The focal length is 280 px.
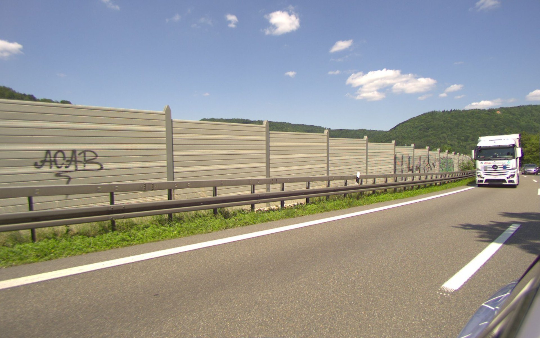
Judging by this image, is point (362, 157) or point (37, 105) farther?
point (362, 157)

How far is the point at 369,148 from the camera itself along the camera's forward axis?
54.7 ft

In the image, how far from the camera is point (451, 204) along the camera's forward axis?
1129cm

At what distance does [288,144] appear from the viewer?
39.1 feet

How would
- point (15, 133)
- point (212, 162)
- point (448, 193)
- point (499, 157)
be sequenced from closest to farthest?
1. point (15, 133)
2. point (212, 162)
3. point (448, 193)
4. point (499, 157)

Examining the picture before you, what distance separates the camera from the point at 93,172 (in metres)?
7.22

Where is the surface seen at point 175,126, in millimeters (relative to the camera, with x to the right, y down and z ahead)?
(-2798, -1150, 8574)

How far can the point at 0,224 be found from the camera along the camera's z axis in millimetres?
4742

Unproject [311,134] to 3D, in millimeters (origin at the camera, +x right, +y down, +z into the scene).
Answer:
(2072, -1389, 12898)

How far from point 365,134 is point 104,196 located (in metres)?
14.0

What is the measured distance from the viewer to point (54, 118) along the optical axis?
21.8 feet

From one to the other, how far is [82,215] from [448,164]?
3451 centimetres

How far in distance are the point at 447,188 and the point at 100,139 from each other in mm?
21140

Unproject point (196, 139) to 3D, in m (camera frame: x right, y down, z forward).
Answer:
(-2.26, -0.83, 9.06)

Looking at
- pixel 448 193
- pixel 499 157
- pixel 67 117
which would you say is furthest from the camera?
pixel 499 157

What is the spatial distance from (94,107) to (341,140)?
11.1m

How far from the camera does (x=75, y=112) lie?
6.89 m

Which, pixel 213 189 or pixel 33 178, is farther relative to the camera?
pixel 213 189

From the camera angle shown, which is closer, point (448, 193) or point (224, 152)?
point (224, 152)

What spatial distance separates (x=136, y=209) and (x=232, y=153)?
14.4 feet

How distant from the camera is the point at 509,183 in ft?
70.2

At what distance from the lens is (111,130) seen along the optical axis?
745 centimetres

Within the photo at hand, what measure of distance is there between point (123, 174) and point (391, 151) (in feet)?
54.6
